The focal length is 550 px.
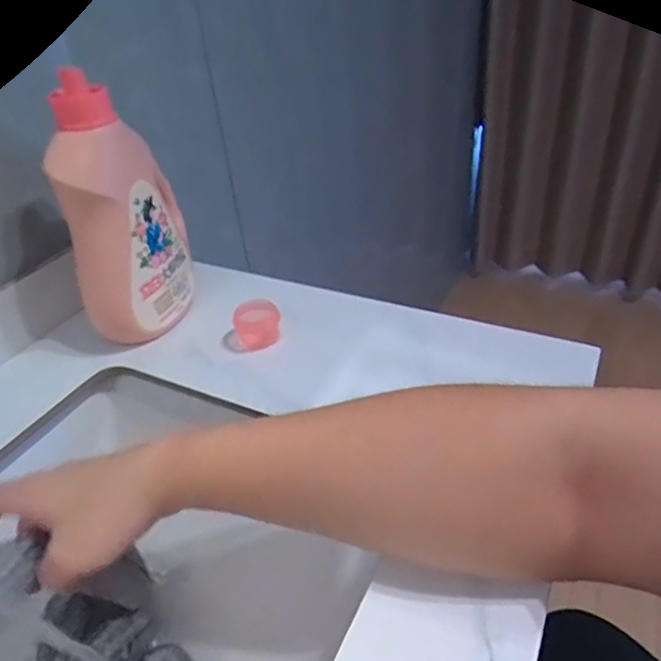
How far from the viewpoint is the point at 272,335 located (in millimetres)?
497

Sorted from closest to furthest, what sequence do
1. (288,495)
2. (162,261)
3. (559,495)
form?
(559,495), (288,495), (162,261)

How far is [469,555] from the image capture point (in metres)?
0.298

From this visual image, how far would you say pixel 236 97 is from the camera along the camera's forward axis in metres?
0.712

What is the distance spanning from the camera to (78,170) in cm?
42.8

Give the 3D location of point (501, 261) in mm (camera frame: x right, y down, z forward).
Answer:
(649, -263, 2100)

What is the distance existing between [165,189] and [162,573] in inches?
13.44

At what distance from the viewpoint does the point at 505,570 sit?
0.963 ft

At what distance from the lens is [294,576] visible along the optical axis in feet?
1.335

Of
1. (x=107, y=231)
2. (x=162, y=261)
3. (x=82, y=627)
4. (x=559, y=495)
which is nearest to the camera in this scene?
(x=559, y=495)

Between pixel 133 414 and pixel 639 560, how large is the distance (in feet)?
1.354

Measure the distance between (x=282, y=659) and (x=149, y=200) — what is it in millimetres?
377

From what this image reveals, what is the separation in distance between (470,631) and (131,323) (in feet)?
1.192

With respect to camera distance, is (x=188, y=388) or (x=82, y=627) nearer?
(x=82, y=627)

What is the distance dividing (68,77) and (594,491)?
45.6cm

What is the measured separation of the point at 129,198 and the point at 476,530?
367mm

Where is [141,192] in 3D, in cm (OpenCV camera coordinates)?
(-16.3, -11.9, 47.6)

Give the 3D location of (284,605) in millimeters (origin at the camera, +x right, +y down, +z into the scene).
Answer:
(-33, 198, 398)

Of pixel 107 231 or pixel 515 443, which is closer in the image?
pixel 515 443

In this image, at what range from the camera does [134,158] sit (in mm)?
473

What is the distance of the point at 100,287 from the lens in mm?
478

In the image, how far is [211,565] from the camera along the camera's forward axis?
44.4cm

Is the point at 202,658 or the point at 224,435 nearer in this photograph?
the point at 224,435
